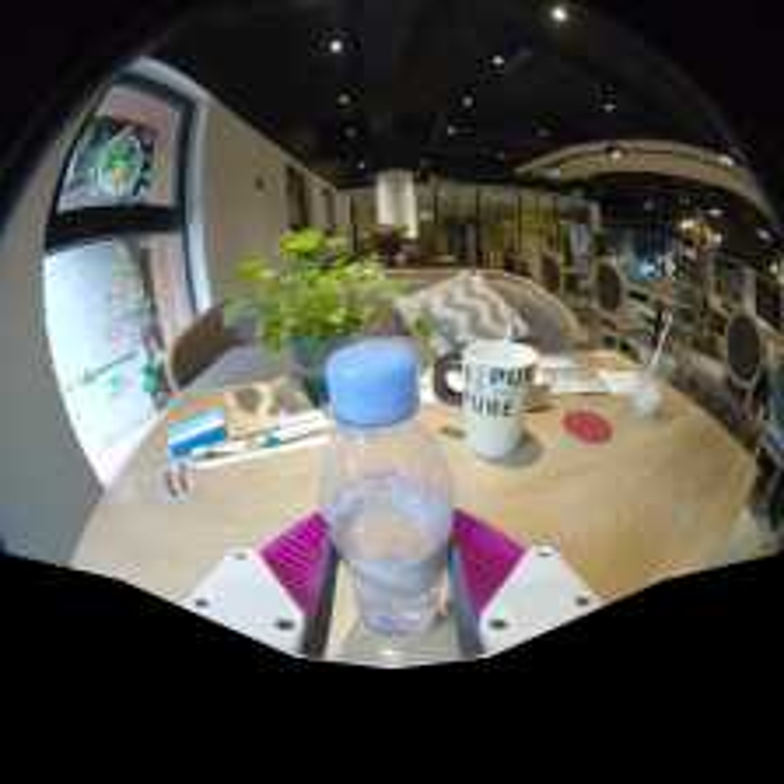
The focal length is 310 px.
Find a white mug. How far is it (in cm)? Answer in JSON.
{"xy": [498, 397], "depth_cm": 32.9}
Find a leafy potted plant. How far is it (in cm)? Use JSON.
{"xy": [316, 302], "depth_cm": 46.6}
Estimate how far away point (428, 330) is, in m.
0.612
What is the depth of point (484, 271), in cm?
153.8
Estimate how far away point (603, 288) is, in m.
2.058
